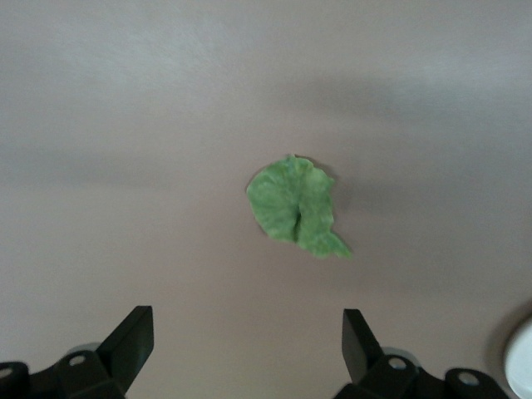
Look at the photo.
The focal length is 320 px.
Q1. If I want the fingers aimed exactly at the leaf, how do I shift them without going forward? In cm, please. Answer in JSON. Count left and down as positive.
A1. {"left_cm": -3.3, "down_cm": -5.2}

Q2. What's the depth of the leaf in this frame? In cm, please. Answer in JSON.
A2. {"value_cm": 37.3}

